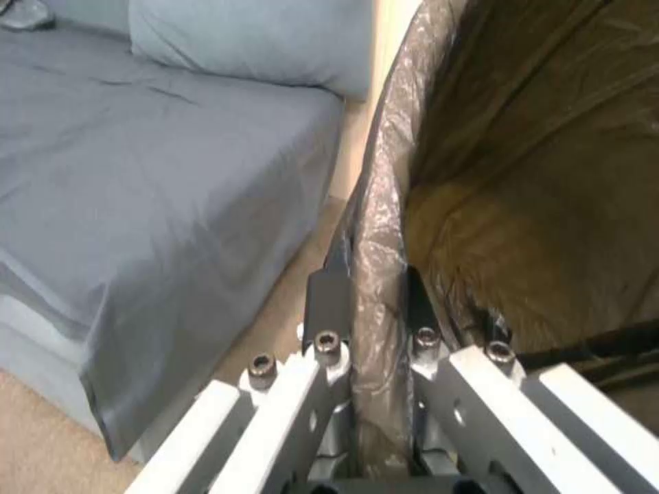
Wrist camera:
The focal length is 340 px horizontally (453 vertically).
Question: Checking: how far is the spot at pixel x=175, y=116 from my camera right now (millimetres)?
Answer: about 646 mm

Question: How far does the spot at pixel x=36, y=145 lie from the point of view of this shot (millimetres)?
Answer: about 503 mm

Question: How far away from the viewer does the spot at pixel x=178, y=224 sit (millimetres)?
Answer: about 421 mm

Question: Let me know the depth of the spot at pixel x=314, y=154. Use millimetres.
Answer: about 741 mm

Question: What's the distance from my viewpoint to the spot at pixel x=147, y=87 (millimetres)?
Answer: about 740 mm

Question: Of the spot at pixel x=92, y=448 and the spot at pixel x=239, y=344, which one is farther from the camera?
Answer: the spot at pixel x=239, y=344

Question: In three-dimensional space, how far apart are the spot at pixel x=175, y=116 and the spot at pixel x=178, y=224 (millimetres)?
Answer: about 300 mm

